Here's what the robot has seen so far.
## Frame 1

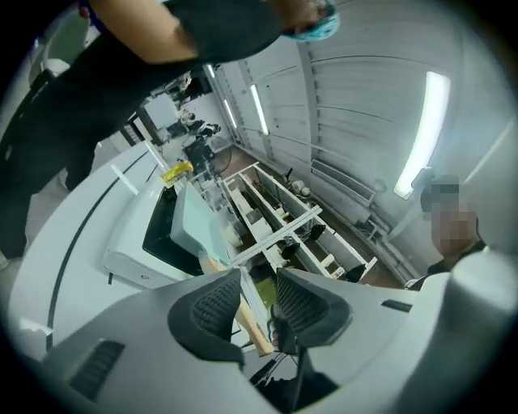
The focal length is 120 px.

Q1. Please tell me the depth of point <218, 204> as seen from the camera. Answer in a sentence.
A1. From where the picture was taken, point <218, 204> is about 7.6ft away.

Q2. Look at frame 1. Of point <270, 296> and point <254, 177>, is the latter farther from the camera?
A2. yes

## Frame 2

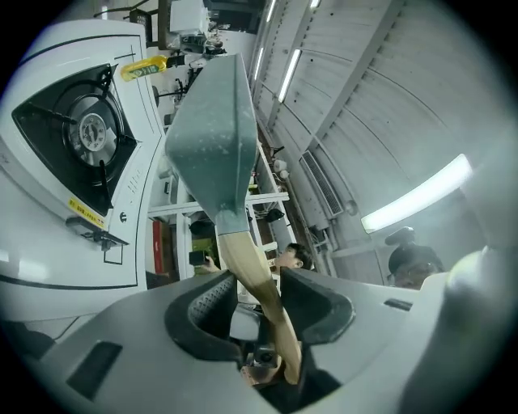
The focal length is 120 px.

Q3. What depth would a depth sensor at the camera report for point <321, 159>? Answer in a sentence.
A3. The camera is separated from point <321, 159> by 6.9ft.

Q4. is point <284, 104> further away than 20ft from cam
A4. no

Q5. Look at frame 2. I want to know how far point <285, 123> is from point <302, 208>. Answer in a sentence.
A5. The distance of point <285, 123> from point <302, 208> is about 7.8ft.

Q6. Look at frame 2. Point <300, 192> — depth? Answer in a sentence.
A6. From where the picture was taken, point <300, 192> is about 7.5ft away.

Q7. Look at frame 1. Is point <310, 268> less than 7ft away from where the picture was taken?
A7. yes

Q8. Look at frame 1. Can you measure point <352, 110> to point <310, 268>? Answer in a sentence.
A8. The 3D distance between point <352, 110> and point <310, 268> comes to 7.5ft.

